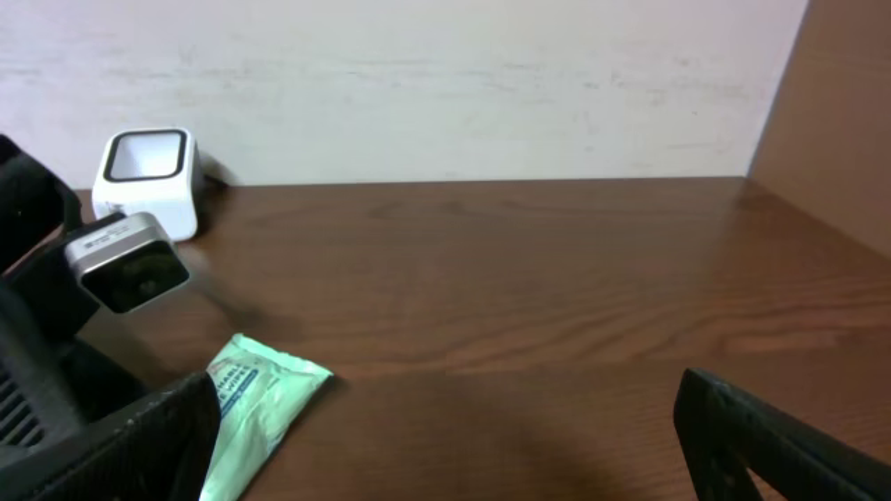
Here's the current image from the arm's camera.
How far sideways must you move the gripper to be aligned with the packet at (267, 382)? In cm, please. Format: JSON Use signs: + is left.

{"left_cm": 10.7}

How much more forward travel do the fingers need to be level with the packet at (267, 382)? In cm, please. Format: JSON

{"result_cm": 14.4}

